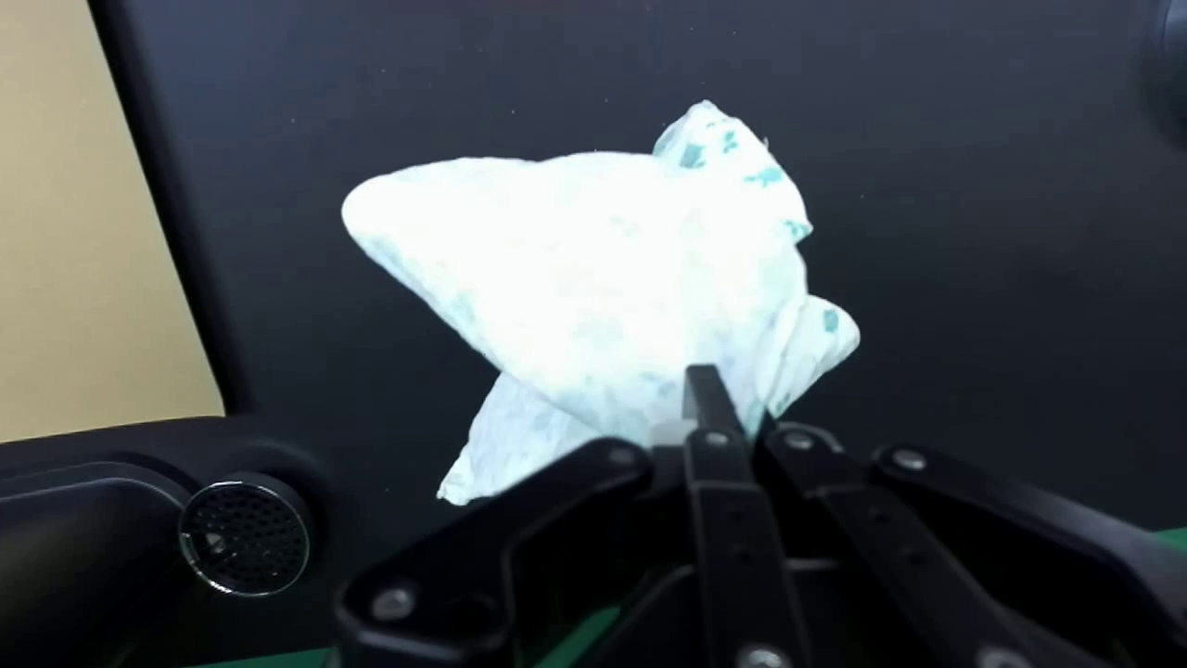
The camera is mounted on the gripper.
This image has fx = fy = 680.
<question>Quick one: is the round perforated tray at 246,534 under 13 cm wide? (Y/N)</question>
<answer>Y</answer>
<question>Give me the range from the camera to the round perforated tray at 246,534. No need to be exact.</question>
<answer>Looks like 19 in.</answer>
